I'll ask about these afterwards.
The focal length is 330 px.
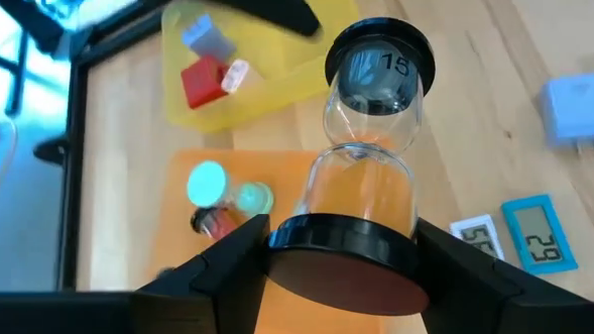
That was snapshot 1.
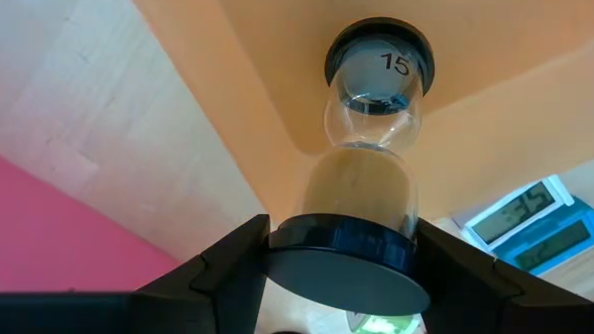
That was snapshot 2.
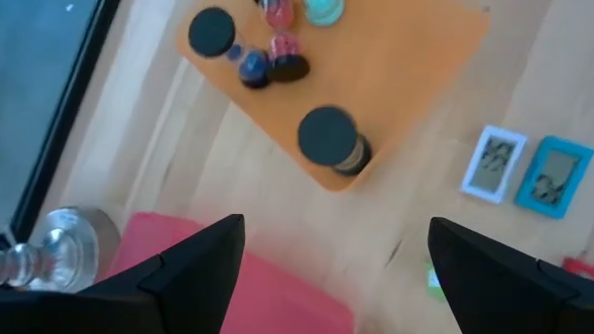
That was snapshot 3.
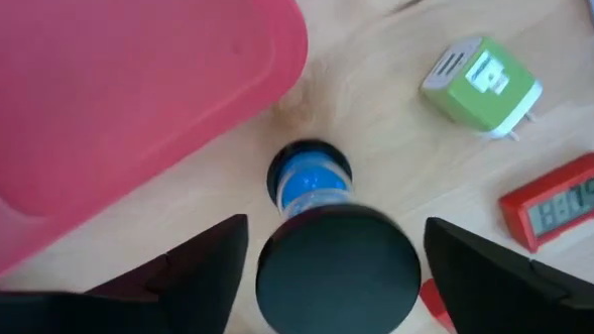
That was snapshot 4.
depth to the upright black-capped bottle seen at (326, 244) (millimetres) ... 83
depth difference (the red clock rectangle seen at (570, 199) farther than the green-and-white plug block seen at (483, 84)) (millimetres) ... 43
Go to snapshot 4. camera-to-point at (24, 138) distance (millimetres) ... 167
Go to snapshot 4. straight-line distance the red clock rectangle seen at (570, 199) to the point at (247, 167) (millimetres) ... 188
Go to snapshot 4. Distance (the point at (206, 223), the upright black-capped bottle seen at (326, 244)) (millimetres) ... 122
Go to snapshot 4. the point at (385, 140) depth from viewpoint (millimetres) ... 181
